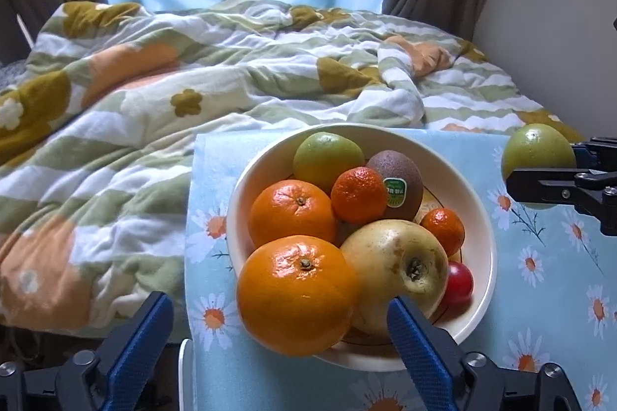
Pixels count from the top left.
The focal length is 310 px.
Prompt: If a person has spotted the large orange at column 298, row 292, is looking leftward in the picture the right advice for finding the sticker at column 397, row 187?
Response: No.

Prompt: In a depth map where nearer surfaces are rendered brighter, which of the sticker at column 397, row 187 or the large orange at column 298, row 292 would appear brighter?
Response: The large orange.

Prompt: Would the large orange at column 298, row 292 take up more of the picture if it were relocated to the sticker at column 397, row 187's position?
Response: No.

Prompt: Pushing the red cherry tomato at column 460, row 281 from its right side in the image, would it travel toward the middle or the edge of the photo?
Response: The middle.

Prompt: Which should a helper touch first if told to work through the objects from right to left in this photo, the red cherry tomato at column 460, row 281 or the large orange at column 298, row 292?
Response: The red cherry tomato.

